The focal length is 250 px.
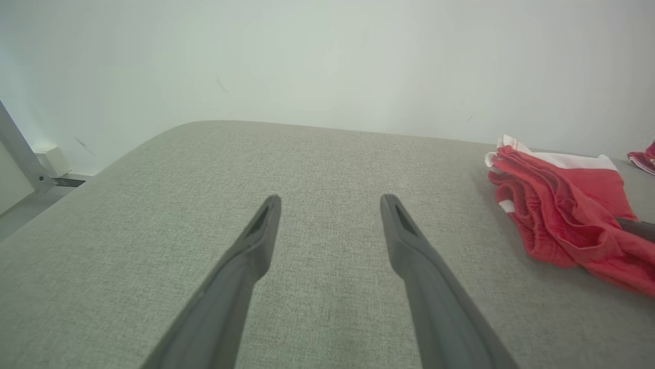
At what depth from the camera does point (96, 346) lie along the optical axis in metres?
0.146

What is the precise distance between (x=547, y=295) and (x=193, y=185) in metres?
0.348

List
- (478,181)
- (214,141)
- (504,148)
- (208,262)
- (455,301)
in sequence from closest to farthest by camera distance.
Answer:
(455,301) → (208,262) → (504,148) → (478,181) → (214,141)

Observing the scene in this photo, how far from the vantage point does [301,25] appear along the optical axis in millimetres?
492

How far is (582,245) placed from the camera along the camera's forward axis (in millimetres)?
176

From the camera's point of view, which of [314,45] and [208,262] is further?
[314,45]

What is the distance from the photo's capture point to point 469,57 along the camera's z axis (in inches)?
19.84

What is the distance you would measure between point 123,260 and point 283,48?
490 millimetres

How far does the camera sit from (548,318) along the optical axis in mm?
172

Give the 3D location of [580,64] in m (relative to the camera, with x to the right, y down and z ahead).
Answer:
(0.535, -0.277, 0.491)

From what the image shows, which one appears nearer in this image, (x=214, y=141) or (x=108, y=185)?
(x=108, y=185)

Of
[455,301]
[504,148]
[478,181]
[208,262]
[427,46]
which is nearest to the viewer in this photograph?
[455,301]

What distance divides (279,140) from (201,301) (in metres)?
0.338

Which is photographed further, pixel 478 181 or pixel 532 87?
pixel 532 87

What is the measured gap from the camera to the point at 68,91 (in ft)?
1.891

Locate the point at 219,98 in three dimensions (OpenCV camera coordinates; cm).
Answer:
(-25.9, -23.0, 57.8)

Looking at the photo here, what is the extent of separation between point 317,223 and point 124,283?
0.159 metres

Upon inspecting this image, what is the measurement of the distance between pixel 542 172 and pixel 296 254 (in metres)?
0.238

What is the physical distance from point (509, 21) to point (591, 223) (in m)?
0.489

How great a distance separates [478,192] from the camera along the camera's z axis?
28.3 cm

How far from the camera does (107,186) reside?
0.928 feet

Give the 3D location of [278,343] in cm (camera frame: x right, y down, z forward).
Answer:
(-3.2, 9.6, 15.7)

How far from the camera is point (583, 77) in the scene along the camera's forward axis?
1.650 feet
